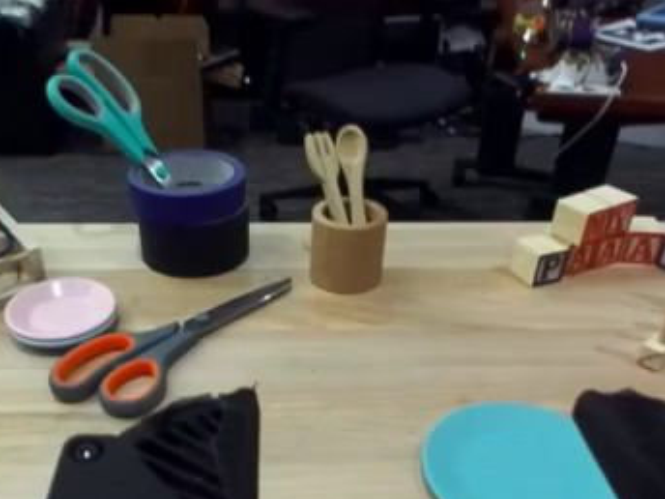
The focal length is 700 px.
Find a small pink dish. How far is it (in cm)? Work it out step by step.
Pixel: (60, 308)
Edge pixels: (4, 315), (115, 303)
Apparent size = √((115 − 4)² + (315 − 303)²) = 112 px
Physical size ≈ 8.0 cm
Depth = focal length × physical size / apparent size = 700 × 8.0 / 112 = 50.0 cm
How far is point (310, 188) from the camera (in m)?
2.653
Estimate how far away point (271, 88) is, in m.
2.160
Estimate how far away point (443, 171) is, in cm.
288.7
